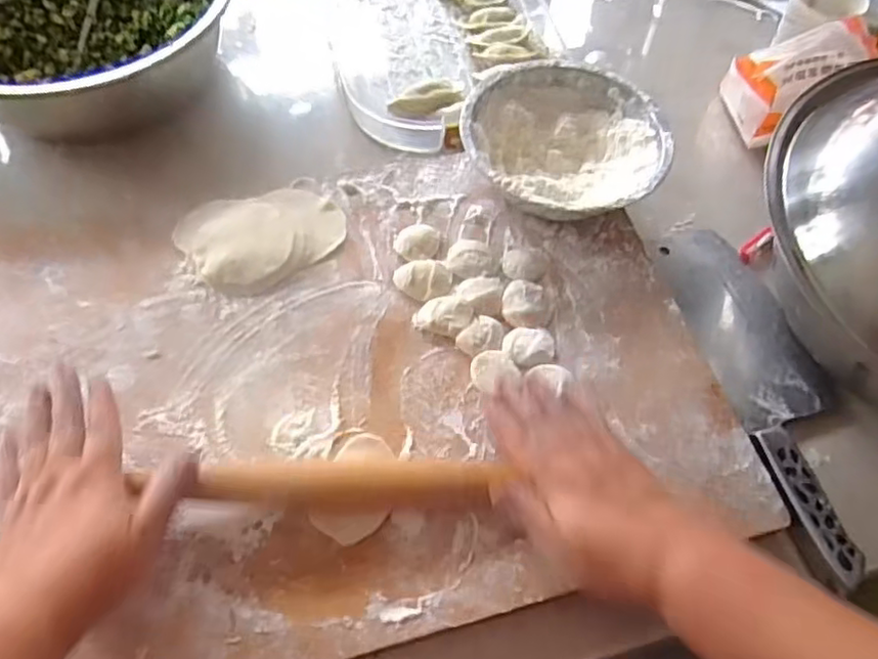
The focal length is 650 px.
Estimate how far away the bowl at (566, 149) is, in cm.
53.6
